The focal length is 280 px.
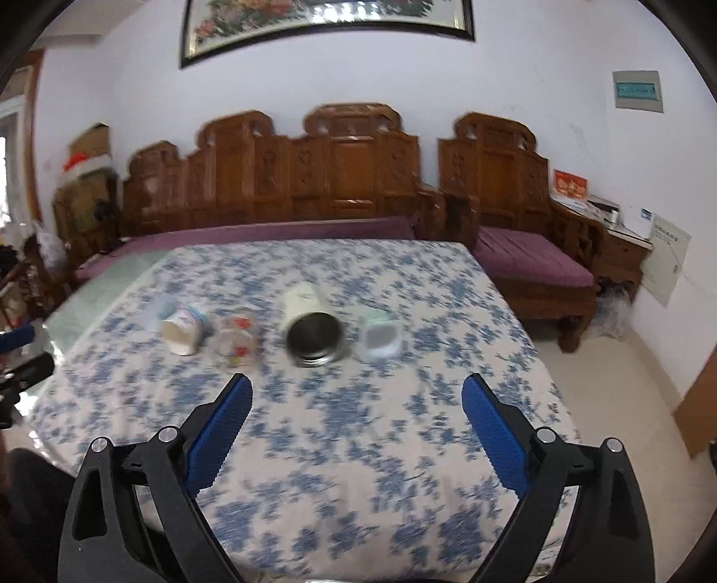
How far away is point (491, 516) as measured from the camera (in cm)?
19.5

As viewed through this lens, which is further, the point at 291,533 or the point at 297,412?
the point at 297,412

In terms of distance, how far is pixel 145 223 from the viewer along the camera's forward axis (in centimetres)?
149.5

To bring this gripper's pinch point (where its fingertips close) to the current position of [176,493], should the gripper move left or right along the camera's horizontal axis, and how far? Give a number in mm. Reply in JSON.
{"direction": "left", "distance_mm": 45}

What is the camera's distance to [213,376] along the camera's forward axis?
0.369 m

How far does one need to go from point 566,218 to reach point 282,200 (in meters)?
1.547

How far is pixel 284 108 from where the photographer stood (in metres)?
1.234

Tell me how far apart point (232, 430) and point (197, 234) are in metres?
1.621

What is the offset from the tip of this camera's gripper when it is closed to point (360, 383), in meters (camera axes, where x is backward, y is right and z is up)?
(-0.239, 0.003, -0.074)

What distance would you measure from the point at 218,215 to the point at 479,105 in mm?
1646

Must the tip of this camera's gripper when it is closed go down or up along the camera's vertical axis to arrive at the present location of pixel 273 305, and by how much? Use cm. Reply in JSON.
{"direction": "up", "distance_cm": 3.0}

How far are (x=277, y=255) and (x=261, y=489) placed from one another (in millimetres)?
620

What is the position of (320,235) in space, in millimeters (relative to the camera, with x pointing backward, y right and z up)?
(-1219, -168, 305)

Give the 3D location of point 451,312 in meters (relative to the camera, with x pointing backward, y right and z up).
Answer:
(-0.507, 0.179, -0.019)

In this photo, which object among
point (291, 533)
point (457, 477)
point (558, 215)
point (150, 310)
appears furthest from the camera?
point (558, 215)

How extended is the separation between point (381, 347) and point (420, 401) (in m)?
0.105

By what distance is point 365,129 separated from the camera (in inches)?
49.47

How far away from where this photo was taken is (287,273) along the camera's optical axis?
65.0 centimetres

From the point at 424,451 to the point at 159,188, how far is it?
206.3 centimetres

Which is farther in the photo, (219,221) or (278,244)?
(219,221)

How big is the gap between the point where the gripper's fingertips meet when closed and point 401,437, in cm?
21.2

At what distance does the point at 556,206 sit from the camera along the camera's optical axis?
1161 mm

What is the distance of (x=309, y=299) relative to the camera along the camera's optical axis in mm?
396

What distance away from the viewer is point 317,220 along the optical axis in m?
1.423

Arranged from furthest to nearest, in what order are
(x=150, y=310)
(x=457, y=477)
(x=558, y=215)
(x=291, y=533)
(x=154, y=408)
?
(x=558, y=215) → (x=150, y=310) → (x=154, y=408) → (x=457, y=477) → (x=291, y=533)

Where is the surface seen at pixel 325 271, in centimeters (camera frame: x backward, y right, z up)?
(-65.4, -7.7, 7.5)

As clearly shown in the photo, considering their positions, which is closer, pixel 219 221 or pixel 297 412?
pixel 297 412
